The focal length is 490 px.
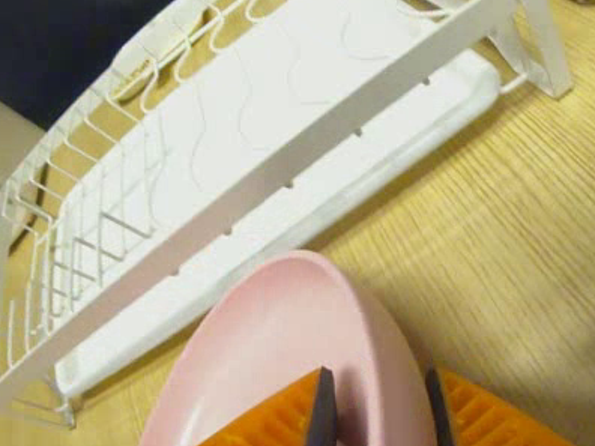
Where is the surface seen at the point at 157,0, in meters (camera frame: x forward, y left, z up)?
(0.645, 0.223, 0.369)

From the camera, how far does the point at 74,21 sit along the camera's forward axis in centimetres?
64.2

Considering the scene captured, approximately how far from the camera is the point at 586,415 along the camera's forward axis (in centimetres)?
13.5

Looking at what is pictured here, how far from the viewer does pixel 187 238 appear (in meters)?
0.188

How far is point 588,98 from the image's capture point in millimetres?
192

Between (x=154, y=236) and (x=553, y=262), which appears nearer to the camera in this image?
(x=553, y=262)

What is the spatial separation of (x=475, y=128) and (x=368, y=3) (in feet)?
0.539

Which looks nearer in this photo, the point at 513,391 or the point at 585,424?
the point at 585,424

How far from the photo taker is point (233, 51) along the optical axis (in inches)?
15.83

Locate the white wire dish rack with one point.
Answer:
[241, 126]

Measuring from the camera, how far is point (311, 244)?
25.5 cm

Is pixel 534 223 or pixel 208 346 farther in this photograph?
pixel 208 346

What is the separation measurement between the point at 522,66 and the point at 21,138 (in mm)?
579

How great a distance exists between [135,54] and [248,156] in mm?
139

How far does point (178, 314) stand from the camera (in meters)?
0.267

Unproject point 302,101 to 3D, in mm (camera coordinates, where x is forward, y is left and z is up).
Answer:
(310, -2, 90)

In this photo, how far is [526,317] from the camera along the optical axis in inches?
6.56

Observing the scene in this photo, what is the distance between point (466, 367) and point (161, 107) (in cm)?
35.0
